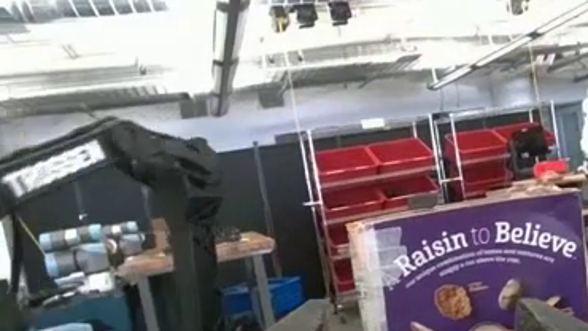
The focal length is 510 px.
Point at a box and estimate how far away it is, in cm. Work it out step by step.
Location: (452, 260)
Edge pixels: (359, 300), (586, 263)
Apparent size = sqrt((586 - 359)^2 + (300 - 263)^2) = 230 px
True size ≈ 20.6 cm
Depth = focal length * true size / apparent size = 510 * 20.6 / 230 = 45.7 cm
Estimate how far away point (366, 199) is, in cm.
404.5
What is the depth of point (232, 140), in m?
4.768
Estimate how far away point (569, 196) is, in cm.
44.1
